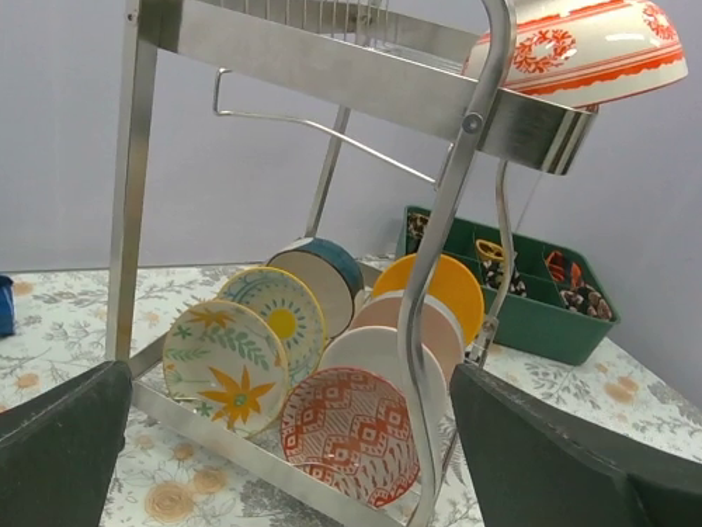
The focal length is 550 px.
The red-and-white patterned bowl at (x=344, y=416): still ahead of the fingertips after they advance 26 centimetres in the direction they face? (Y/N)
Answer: N
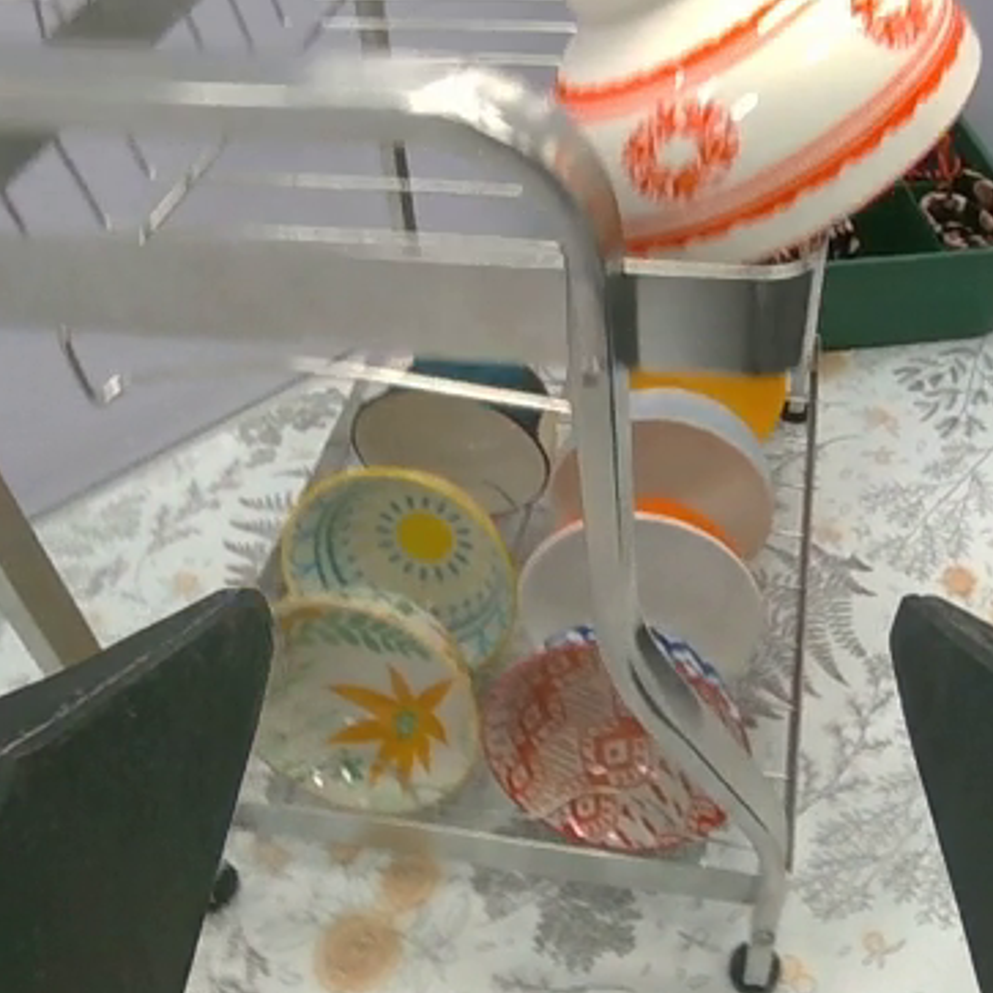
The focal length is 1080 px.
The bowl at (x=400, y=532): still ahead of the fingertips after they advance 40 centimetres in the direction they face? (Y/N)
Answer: N
